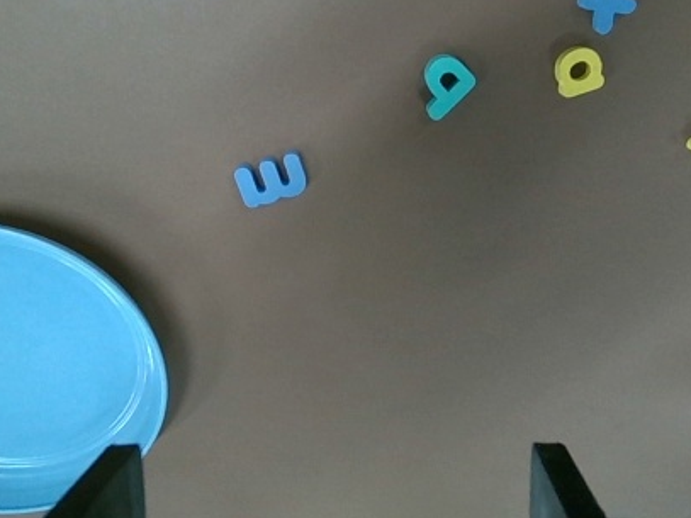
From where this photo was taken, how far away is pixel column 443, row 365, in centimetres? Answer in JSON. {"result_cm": 43.1}
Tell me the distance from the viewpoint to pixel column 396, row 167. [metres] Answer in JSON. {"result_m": 0.368}
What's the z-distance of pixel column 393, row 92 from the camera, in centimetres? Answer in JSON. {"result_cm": 34.9}
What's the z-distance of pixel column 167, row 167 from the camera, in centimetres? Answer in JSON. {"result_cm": 36.0}
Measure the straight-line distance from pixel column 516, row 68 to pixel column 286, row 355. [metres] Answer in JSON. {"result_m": 0.220}
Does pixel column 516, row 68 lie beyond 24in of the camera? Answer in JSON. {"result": false}
